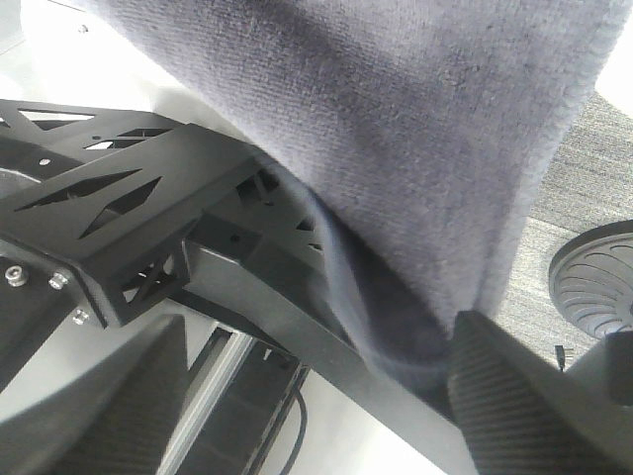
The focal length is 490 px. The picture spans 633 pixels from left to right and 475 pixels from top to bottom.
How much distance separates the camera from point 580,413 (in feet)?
0.255

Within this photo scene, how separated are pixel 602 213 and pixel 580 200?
0.168 ft

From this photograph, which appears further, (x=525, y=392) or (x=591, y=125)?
(x=591, y=125)

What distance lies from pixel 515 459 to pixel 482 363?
19 millimetres

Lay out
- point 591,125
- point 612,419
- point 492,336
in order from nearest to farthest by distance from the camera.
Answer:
point 612,419 → point 492,336 → point 591,125

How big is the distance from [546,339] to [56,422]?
4.817ft

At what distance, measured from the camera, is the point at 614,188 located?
3.138 ft

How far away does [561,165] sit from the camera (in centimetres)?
97.0

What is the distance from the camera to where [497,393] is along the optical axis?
9.7cm

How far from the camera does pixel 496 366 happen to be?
3.85 inches

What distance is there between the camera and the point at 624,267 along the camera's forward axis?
1.047 metres

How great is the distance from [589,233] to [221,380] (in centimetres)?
93.8

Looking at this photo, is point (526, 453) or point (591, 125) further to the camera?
point (591, 125)

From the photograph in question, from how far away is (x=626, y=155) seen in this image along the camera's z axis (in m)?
0.906

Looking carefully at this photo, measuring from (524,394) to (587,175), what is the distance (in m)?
1.007

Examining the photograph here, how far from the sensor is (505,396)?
9.4cm

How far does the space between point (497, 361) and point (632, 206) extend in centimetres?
104.3

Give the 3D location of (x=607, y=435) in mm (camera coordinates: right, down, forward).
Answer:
(42, 31, 72)

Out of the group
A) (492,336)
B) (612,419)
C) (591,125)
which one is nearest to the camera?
(612,419)

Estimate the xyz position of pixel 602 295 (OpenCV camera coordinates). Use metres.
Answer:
(0.645, 0.169, 1.126)

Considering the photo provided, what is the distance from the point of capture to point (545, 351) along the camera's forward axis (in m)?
1.382

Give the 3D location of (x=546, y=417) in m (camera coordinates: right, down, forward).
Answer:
(0.037, 0.032, 0.081)
